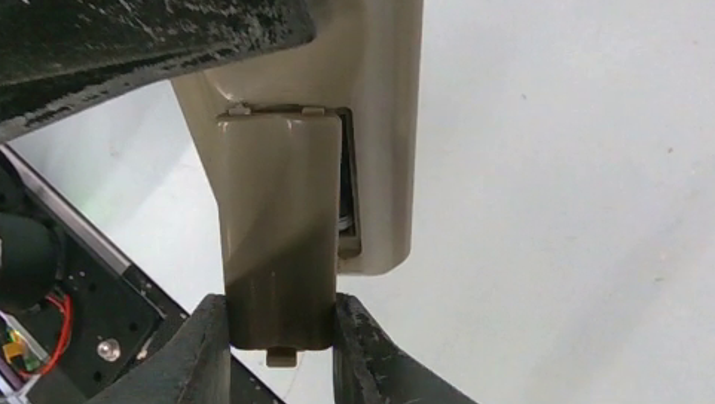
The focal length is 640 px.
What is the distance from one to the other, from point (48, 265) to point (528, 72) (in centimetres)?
30.9

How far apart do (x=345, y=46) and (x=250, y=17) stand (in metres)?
0.02

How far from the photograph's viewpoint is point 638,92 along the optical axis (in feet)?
1.16

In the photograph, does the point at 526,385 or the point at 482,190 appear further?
the point at 482,190

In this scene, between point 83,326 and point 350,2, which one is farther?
point 83,326

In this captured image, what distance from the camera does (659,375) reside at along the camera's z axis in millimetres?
329

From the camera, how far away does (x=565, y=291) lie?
34.5 cm

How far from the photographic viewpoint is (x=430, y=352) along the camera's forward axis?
1.160 feet

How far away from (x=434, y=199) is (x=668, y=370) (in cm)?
14.4

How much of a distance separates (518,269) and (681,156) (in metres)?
0.10

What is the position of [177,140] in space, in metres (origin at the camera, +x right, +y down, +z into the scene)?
(-0.118, -0.040, 0.409)

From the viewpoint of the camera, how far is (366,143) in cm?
12.9

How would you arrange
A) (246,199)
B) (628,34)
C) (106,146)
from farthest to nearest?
(106,146)
(628,34)
(246,199)

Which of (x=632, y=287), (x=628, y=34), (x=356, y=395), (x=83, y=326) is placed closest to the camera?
(x=356, y=395)

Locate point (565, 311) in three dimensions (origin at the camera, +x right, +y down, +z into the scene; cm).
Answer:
(10.7, 5.7, 34.3)

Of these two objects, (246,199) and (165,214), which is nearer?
(246,199)

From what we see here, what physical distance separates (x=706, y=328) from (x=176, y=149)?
0.31m

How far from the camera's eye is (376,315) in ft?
1.19

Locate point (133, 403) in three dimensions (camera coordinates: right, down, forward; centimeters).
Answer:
(-2.9, 2.6, 8.0)

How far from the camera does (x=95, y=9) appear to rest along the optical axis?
0.306 feet

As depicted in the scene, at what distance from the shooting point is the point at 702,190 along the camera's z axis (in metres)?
0.34

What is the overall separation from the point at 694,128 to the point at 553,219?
0.08 metres

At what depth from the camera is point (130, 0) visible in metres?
0.09
